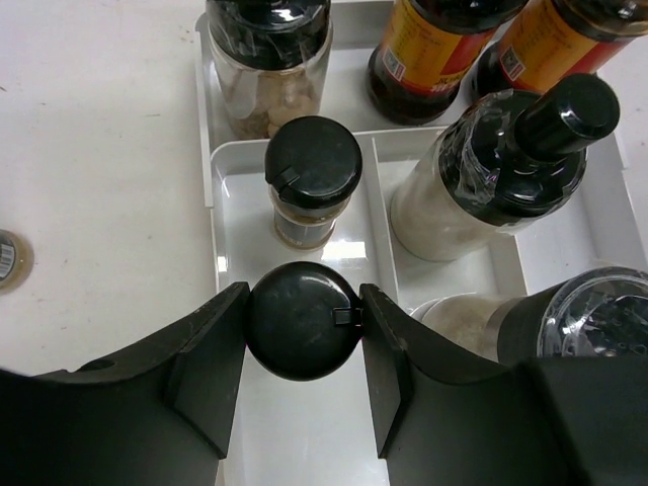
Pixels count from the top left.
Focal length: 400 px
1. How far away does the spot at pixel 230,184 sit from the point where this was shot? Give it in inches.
10.5 in.
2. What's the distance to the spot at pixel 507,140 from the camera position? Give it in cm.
15.9 cm.
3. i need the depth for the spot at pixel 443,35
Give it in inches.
7.8 in.
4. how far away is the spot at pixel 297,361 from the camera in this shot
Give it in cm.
13.4 cm.
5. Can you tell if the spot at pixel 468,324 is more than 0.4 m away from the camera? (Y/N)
N.
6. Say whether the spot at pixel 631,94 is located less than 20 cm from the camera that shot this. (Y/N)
N.
